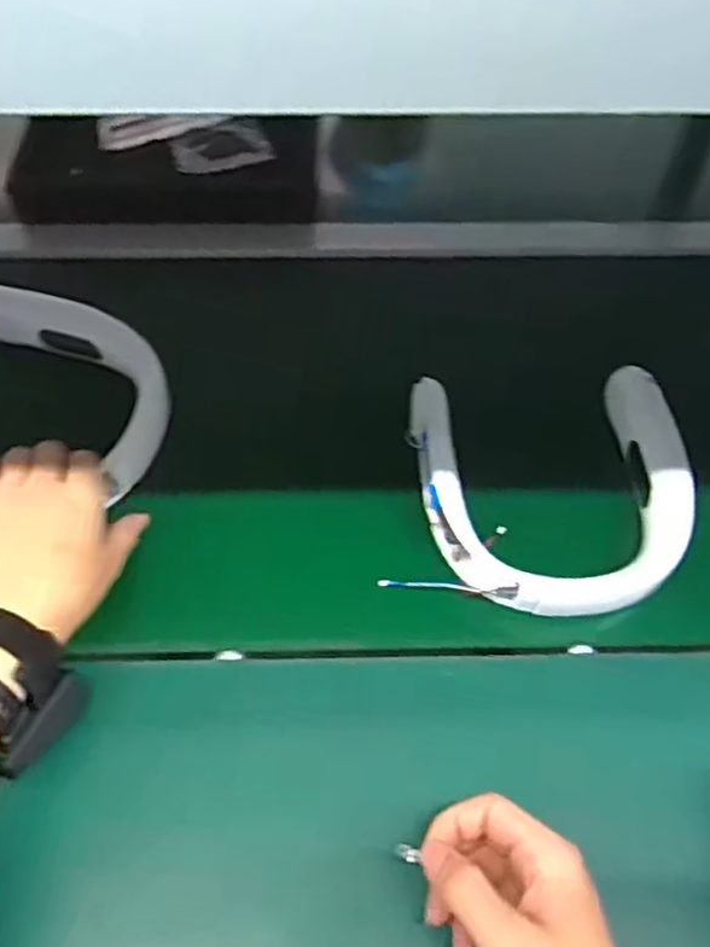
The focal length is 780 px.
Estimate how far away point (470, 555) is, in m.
0.560
